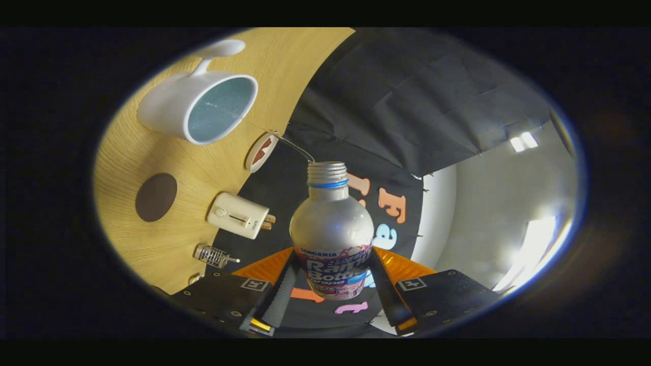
how far is it the toy toaster @ (238, 216) to the spot at pixel (357, 184)
Use a full sentence.
The segment joining the toy toaster @ (238, 216) and the spot at pixel (357, 184) has a length of 771 millimeters.

Camera-to-toy toaster @ (238, 216) range? Use a full sentence.
From the viewpoint of this photo, the toy toaster @ (238, 216) is 427 millimeters away.

How far apart are the spot at pixel (297, 112) and the spot at pixel (414, 219) in real space, point to point? Reply in plain English.
Straight-line distance, the spot at pixel (297, 112) to the spot at pixel (414, 219): 1172 millimeters.

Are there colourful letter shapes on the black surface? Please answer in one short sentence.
Yes, there are colourful letter shapes on the black surface.

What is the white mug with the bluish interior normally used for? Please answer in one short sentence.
It is normally used for drinking beverages.

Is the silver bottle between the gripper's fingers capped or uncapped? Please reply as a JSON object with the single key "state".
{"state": "uncapped"}

